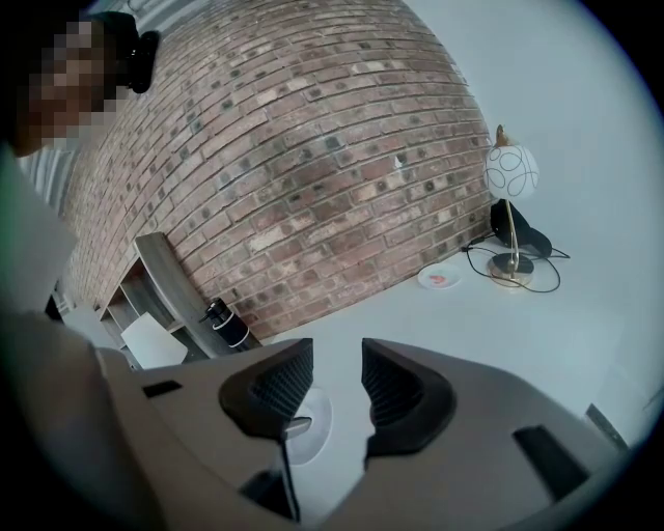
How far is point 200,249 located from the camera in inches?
17.56

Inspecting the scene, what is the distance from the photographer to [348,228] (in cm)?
48.3

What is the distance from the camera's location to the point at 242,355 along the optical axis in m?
0.069

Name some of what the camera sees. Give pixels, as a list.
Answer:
- dish (314,415)

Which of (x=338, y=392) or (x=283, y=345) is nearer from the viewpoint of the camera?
(x=283, y=345)

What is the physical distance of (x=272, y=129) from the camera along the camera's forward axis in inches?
14.19

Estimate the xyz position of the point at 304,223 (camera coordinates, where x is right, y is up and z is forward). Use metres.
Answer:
(-0.097, 0.117, 0.463)

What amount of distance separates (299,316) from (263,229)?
13.31 inches

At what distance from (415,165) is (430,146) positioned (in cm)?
9.8

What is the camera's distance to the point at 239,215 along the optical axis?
0.431 metres

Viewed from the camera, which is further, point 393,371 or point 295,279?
point 295,279

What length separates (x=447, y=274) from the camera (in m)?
0.473

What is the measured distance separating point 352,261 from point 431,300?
0.901ft

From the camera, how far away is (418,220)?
49.6 centimetres

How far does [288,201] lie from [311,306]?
0.365 metres

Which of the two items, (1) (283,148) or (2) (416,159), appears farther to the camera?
(2) (416,159)

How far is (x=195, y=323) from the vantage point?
420 millimetres

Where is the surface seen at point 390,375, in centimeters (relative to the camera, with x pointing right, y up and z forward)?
(3.0, -6.3, 7.4)
